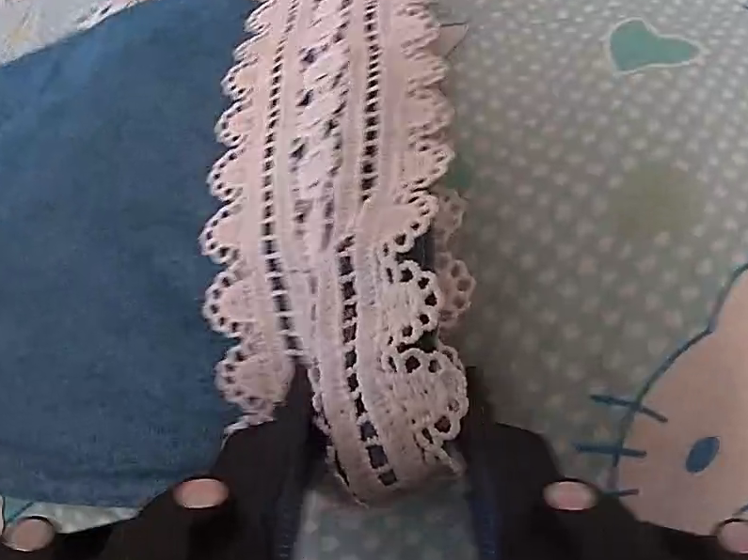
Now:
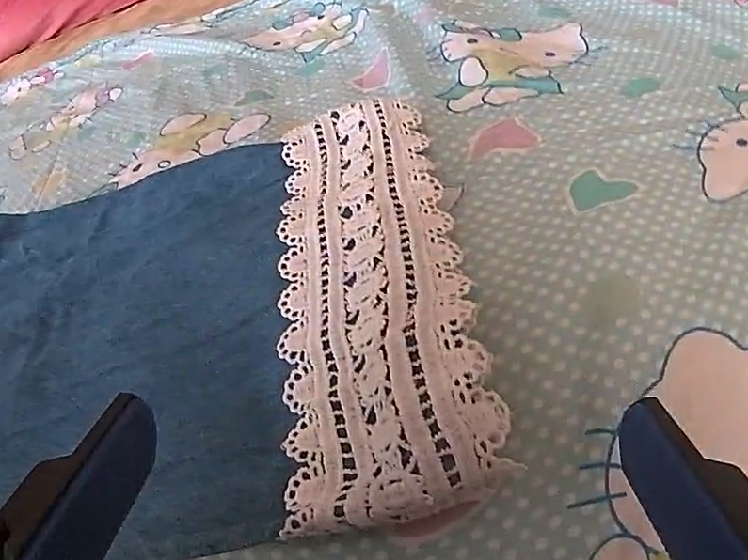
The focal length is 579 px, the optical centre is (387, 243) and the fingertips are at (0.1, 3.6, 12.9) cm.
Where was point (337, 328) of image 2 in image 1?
[282, 223]
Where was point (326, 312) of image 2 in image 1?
[270, 198]
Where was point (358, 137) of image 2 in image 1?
out of view
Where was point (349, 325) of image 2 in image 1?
[296, 222]
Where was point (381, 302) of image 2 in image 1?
[329, 190]
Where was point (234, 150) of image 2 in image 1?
out of view
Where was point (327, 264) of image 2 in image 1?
[276, 126]
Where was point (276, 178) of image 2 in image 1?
[238, 14]
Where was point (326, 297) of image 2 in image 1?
[270, 174]
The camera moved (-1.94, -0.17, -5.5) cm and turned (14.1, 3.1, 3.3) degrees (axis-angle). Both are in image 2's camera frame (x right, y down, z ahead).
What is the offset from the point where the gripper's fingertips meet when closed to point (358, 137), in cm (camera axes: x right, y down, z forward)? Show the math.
Match in image 1: out of view, so can't triangulate
Depth ≈ 26.8 cm
Right of the camera = (x - centre x) * depth / focal length = (358 - 387) * 26.8 / 579 = -1.3 cm
Down from the camera = (y - centre y) * depth / focal length = (137 - 243) * 26.8 / 579 = -4.9 cm
From the fingertips = (right, down, depth) - fingertips = (-1.3, -4.9, 26.8) - (0.1, 3.6, 12.9) = (-1.4, -8.5, 13.9) cm
If I closed now, would that point be between the fingertips? no
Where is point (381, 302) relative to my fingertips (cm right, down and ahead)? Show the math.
Match in image 1: (329, 190)
Lens distortion: small
Without the rotation = (329, 190) rotated by (-14.1, -3.1, -3.3) degrees = (298, 338)
Parallax in x = 298 - 381 = -83 px
Pixels from centre = 298 - 387 = -89 px
Depth = (focal length * move right - pixels from centre * move ahead) / parallax = (579 * (-1.94) - (-89) * (-5.5)) / (-83) = (-1123.26 - 489.5) / (-83) = -1612.76 / (-83) = 19.4 cm
Right of the camera = (x - centre x) * depth / focal length = (381 - 387) * 19.4 / 579 = -0.2 cm
Down from the camera = (y - centre y) * depth / focal length = (302 - 243) * 19.4 / 579 = 2.0 cm
From the fingertips = (right, down, depth) - fingertips = (-0.2, 2.0, 19.4) - (0.1, 3.6, 12.9) = (-0.3, -1.6, 6.5) cm
If I closed now, would that point be between the fingertips? no
